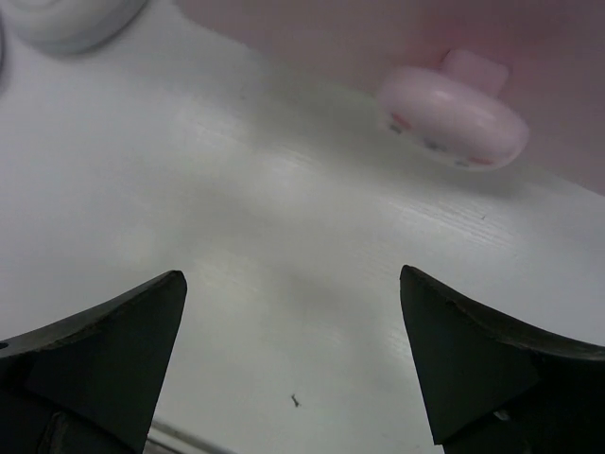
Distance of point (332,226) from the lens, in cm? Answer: 31.5
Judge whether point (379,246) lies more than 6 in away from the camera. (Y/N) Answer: Y
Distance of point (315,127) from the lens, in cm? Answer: 30.9
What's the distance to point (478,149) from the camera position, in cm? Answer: 15.5
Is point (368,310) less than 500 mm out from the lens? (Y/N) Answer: Y
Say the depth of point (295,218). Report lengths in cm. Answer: 31.7
